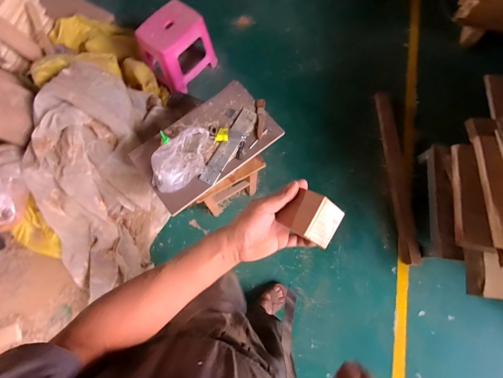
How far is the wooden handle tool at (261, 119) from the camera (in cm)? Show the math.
Edge pixels: (259, 99), (260, 139)
Real span across the view ~ 15.8 cm
Span in pixels = sqrt((260 - 259)**2 + (139 - 99)**2) = 40 px
Focal length ~ 270 px
Distance from the camera = focal length * real span / span in pixels = 270 * 15.8 / 40 = 106.7 cm
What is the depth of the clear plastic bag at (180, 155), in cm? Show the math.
Edge pixels: (152, 181), (210, 140)
Real span across the view ~ 26.2 cm
Span in pixels = sqrt((210 - 152)**2 + (181 - 140)**2) = 71 px
Distance from the camera = focal length * real span / span in pixels = 270 * 26.2 / 71 = 99.6 cm
